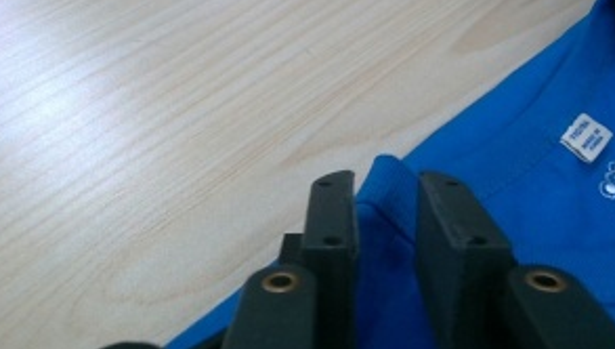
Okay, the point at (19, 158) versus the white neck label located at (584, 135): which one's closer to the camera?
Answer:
white neck label located at (584, 135)
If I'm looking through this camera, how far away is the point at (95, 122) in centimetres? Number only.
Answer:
19.0
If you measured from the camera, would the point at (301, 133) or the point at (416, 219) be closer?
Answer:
point at (416, 219)
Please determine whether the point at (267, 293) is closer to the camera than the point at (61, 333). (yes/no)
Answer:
Yes
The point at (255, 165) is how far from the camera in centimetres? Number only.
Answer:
16.5
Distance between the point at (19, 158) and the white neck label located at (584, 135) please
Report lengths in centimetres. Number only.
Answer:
20.3
